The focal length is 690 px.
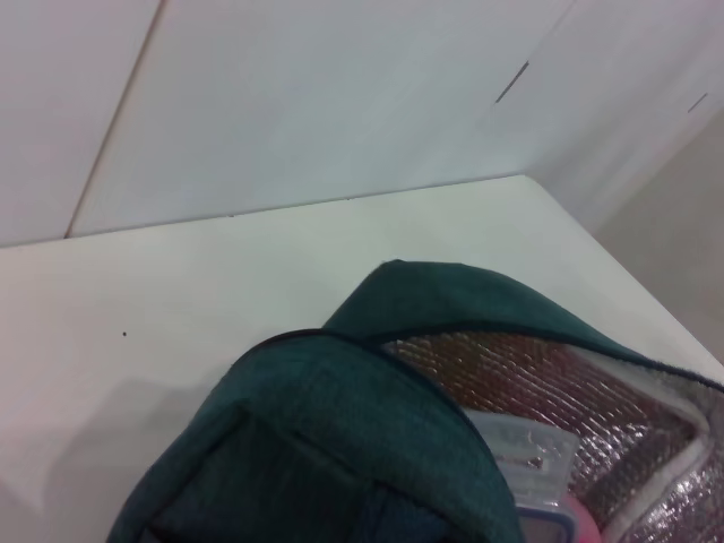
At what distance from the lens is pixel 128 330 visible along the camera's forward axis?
0.362 meters

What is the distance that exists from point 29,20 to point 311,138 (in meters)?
0.221

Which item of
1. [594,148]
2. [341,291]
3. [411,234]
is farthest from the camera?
[594,148]

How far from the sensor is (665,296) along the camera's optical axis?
1.577m

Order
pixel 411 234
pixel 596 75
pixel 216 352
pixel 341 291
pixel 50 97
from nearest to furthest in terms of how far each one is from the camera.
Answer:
pixel 50 97, pixel 216 352, pixel 341 291, pixel 411 234, pixel 596 75

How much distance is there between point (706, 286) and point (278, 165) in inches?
52.63

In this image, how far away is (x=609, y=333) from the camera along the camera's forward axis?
677mm

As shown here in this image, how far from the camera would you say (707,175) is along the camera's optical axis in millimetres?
1462

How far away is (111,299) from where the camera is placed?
0.370 m

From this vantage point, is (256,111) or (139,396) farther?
(256,111)

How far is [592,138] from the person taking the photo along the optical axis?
92.6 cm

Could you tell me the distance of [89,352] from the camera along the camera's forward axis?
340 millimetres

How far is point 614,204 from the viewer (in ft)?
4.874

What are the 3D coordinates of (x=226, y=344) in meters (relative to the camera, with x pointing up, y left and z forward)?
(-0.040, 0.073, 0.394)

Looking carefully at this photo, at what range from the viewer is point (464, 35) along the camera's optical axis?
0.483 meters

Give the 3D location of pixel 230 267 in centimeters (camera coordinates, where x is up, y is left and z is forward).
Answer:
(0.4, 7.9, 43.9)

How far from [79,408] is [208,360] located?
0.254 feet

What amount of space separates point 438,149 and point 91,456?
1.361 feet

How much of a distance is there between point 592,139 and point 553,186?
0.315ft

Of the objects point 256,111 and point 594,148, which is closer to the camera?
point 256,111

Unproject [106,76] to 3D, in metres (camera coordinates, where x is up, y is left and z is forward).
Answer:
(0.088, 0.110, 0.308)

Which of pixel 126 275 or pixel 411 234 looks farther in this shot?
pixel 411 234

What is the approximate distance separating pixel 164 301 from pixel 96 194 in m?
0.069
